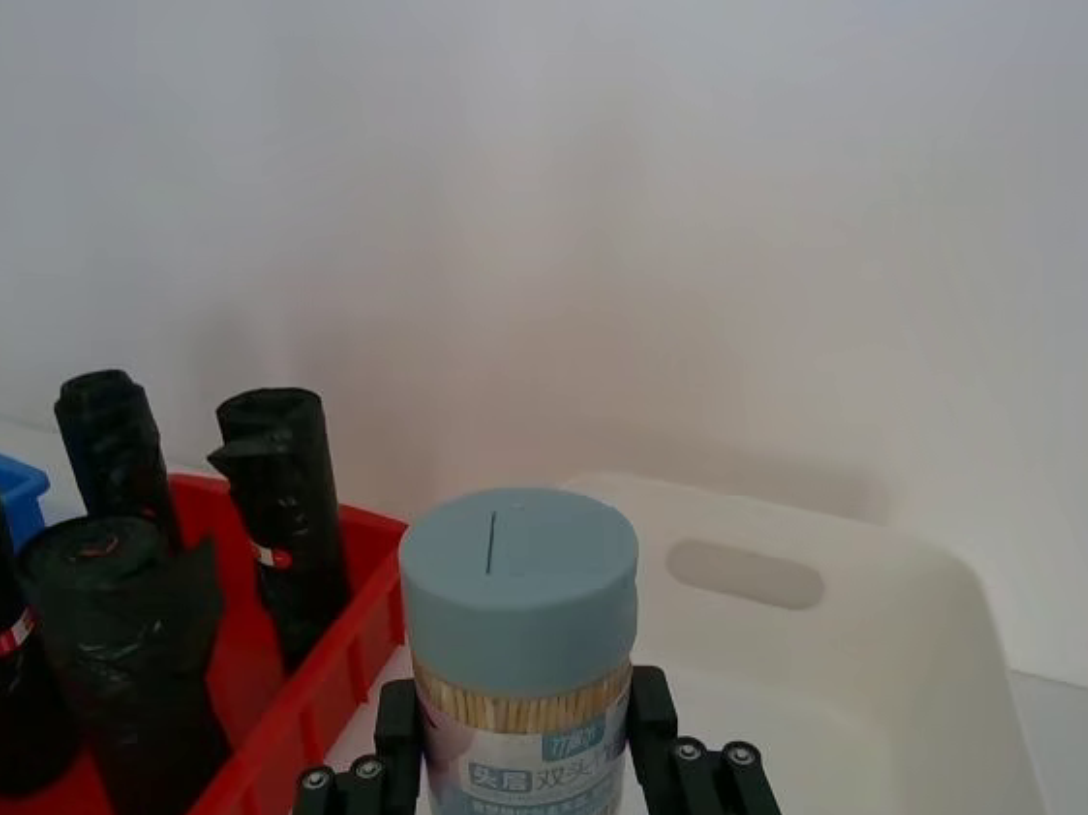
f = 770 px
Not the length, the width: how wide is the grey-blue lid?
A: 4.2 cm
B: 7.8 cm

A

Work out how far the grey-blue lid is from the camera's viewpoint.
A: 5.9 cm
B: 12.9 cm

B

